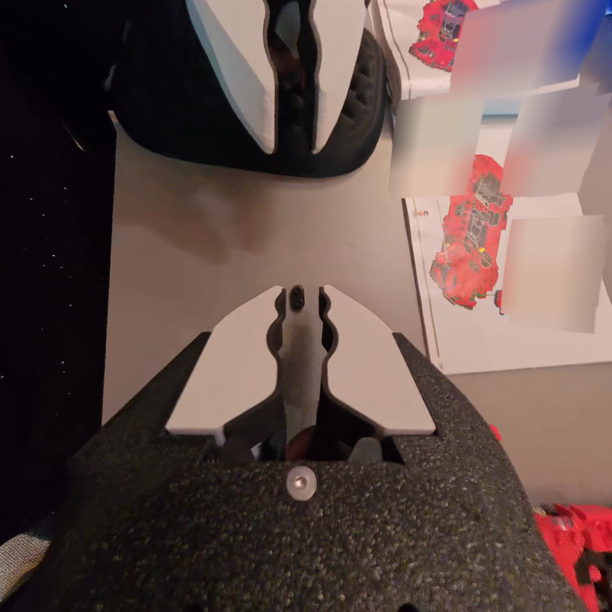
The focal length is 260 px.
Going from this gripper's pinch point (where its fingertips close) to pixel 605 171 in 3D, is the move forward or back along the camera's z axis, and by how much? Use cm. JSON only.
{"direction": "forward", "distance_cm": 4.5}

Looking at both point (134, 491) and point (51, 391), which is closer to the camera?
point (134, 491)

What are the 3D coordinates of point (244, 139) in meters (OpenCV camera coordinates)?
(-0.040, -0.108, 0.167)

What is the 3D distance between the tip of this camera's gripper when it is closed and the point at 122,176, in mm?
147

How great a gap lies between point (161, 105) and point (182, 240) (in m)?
0.087

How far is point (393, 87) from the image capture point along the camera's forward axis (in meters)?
0.183

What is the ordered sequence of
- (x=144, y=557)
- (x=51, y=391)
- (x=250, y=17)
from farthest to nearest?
(x=51, y=391) → (x=250, y=17) → (x=144, y=557)

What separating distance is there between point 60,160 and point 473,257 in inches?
11.16

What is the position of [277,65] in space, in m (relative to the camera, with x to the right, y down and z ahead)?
(-0.016, -0.134, 0.143)

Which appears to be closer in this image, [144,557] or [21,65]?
[144,557]

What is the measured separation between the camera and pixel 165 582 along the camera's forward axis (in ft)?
0.127

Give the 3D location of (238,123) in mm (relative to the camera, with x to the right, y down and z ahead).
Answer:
(-43, -117, 165)

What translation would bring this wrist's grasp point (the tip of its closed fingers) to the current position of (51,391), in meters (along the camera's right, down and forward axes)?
(-0.154, 0.061, 0.013)

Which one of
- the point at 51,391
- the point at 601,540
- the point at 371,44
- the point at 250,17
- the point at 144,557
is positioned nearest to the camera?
the point at 144,557

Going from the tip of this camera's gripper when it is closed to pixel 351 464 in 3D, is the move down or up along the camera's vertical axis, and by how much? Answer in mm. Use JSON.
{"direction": "down", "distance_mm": 41}

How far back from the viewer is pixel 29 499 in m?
0.188

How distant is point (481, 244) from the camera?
0.572 ft

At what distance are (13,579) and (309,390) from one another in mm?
1181

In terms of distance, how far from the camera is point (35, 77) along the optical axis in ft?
0.564

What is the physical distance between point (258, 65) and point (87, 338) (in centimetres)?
17.4

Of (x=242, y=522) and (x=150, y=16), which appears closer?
(x=242, y=522)

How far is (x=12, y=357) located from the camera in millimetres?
148

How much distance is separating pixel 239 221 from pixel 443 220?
0.456ft

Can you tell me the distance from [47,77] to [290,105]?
0.560ft

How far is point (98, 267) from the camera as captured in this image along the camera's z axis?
167 mm

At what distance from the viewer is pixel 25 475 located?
17.3 cm

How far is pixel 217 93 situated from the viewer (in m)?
0.164
